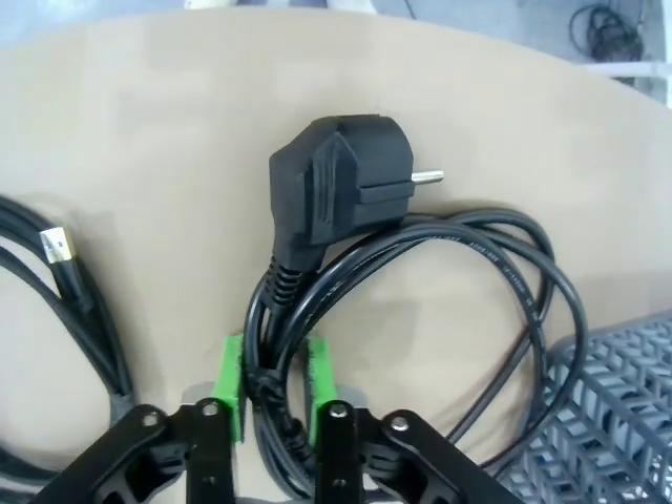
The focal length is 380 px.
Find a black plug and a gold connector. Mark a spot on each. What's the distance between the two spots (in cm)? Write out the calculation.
Black plug: pixel (336, 193), depth ≈ 10.5 cm
Gold connector: pixel (59, 247), depth ≈ 11.1 cm
Gap across the image ≈ 10.0 cm
Depth gap = 11.1 - 10.5 = 0.6 cm
Straight-line distance = √(gap across the image² + depth gap²) = √(10.0² + 0.6²) = 10.0 cm
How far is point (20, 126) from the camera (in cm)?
10.4
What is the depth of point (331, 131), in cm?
10.2
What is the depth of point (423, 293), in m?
0.156
